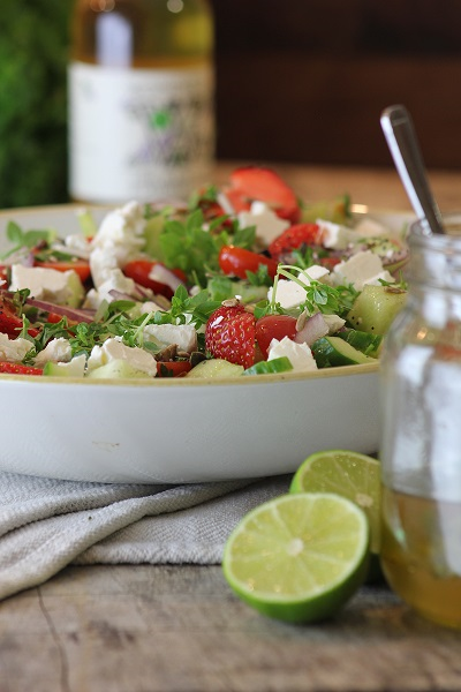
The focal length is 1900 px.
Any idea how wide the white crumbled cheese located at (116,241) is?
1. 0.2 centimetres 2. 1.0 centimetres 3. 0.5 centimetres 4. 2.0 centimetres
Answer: 4
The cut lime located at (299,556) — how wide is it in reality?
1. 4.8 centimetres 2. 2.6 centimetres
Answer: 1
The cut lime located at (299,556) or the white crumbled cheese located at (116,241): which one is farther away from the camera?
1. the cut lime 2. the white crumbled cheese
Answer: 2
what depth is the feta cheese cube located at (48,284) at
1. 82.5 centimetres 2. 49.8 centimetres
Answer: 1
